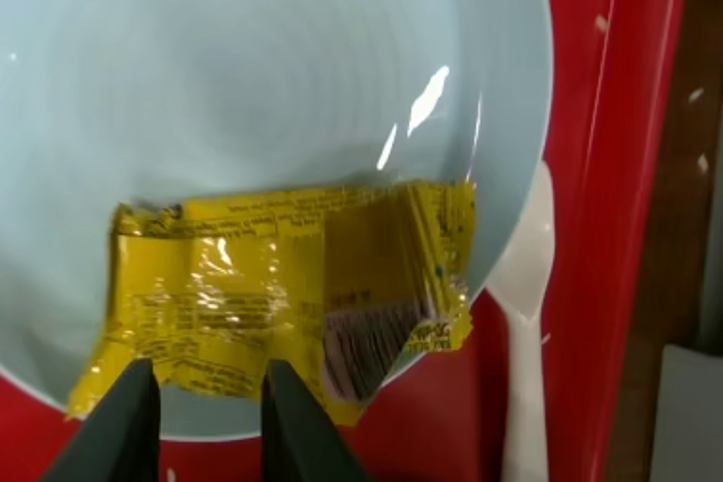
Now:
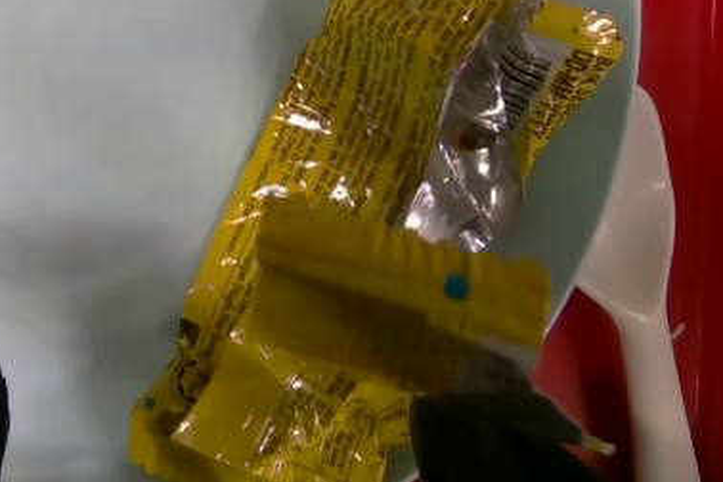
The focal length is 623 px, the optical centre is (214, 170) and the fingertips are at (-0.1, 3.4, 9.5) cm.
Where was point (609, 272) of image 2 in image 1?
[509, 282]
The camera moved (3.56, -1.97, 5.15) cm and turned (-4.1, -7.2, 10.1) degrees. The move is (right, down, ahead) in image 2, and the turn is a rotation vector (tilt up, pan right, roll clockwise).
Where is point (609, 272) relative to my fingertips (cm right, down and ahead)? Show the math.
Match in image 1: (509, 282)
Lens distortion: small
With the camera's turn undone = (509, 282) rotated by (4.1, 7.2, -10.1) degrees = (621, 179)
Disparity in y = 179 - 272 = -93 px
Pixels from centre = 179 - 170 = 9 px
Depth = (focal length · move down - pixels from centre · move ahead) / disparity = (623 · (-1.97) - 9 · 5.15) / (-93) = (-1227.31 - 46.35) / (-93) = -1273.66 / (-93) = 13.7 cm
Right of the camera = (x - centre x) · depth / focal length = (609 - 214) · 13.7 / 623 = 8.7 cm
Down from the camera = (y - centre y) · depth / focal length = (272 - 170) · 13.7 / 623 = 2.2 cm
Offset = (right, down, depth) - fingertips = (8.7, 2.2, 13.7) - (-0.1, 3.4, 9.5) = (8.8, -1.2, 4.2) cm
Between the fingers? no
